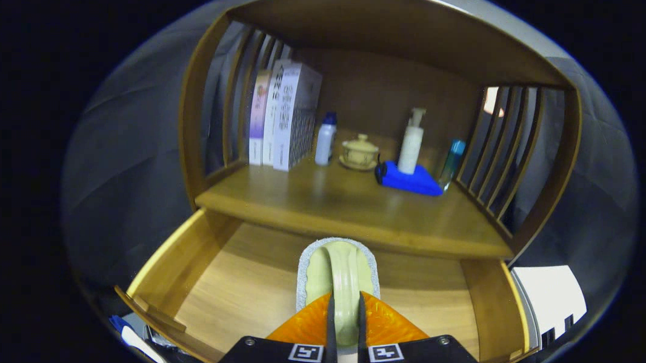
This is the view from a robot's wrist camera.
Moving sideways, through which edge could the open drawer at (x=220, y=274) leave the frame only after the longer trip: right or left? right
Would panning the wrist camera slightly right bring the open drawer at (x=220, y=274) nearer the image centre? no
